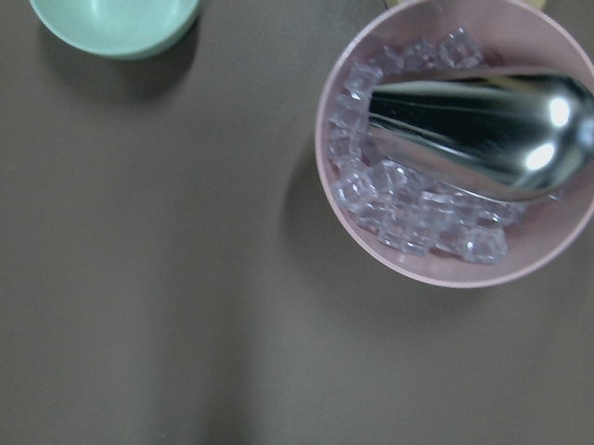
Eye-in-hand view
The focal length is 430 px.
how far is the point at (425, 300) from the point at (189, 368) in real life Approximately 214 mm
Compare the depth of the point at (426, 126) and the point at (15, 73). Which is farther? The point at (15, 73)
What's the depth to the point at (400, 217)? Approximately 317 mm
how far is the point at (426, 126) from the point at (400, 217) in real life Approximately 67 mm
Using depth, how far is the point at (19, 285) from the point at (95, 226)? Approximately 82 mm
